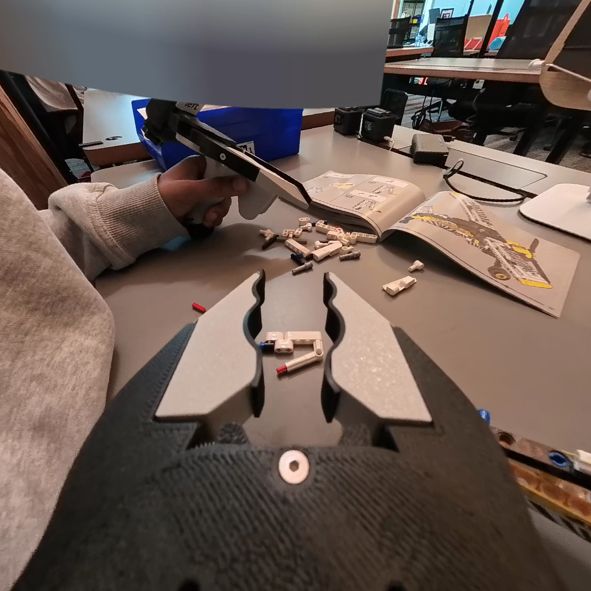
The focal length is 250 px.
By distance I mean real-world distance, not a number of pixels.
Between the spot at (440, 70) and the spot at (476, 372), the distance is 1963 millimetres.
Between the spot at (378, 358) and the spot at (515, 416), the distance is 158 millimetres.
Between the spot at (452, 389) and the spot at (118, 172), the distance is 651 millimetres.
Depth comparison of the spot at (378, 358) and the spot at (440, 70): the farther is the spot at (440, 70).
